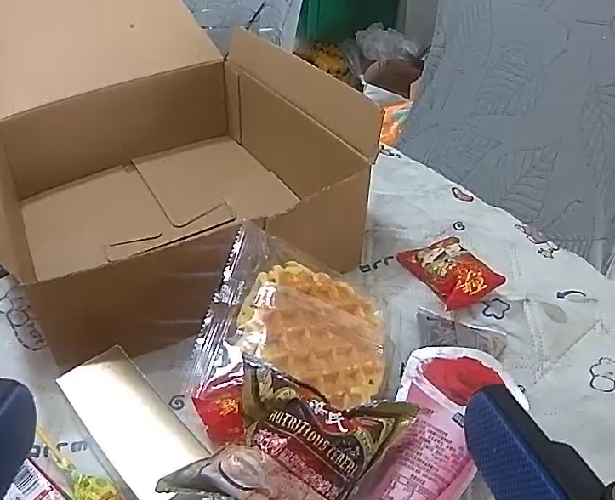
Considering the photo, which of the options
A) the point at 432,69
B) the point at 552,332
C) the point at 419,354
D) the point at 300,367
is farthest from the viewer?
the point at 432,69

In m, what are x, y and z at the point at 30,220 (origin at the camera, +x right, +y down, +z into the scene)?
(-0.245, -0.025, 0.418)

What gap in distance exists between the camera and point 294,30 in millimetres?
703

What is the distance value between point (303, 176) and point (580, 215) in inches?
17.88

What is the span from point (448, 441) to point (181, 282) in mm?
172

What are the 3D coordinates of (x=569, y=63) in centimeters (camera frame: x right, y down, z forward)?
(38.0, -25.7, 64.3)

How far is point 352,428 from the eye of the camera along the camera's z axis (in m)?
0.210

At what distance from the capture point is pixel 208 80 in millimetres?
486

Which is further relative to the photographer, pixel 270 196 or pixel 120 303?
pixel 270 196

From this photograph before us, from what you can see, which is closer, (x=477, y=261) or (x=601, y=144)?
(x=477, y=261)

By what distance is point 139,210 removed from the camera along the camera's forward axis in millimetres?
431

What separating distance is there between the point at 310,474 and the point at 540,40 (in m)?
0.694

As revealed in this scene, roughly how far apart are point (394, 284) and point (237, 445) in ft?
0.695

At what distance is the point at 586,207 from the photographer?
2.164 ft

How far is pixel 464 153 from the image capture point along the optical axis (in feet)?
2.474

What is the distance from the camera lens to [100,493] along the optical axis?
0.229 meters

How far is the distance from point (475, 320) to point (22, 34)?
1.644 feet

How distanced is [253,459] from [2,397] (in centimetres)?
12.0

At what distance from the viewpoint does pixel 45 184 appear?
444 mm

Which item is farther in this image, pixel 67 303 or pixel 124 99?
pixel 124 99

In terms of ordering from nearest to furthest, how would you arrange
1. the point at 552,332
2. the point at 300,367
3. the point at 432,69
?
the point at 300,367, the point at 552,332, the point at 432,69

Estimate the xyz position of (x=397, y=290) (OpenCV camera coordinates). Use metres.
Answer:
(0.066, 0.030, 0.378)

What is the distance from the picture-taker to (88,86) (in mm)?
427
